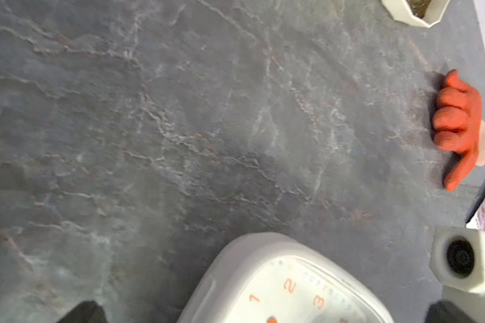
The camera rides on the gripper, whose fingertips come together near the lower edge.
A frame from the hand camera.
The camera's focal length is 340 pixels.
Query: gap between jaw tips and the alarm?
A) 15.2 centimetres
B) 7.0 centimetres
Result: B
